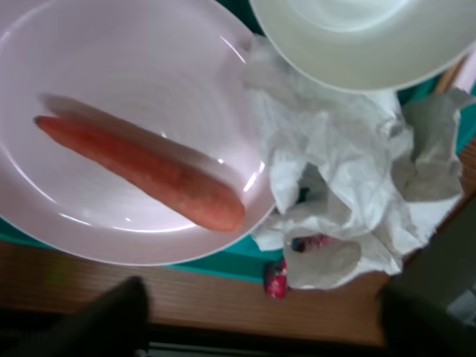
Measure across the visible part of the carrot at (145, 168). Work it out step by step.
Real span ≈ 12.5 cm
Edge pixels: (53, 117), (242, 222)
Span in the image = √((242 - 53)² + (222 - 117)²) = 216 px
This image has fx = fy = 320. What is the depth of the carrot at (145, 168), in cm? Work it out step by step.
Depth = focal length · real span / span in the image = 320 · 12.5 / 216 = 18.5 cm
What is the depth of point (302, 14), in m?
0.159
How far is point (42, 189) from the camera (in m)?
0.203
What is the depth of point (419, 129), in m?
0.177
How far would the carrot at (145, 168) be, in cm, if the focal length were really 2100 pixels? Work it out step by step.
Depth = focal length · real span / span in the image = 2100 · 12.5 / 216 = 121.5 cm
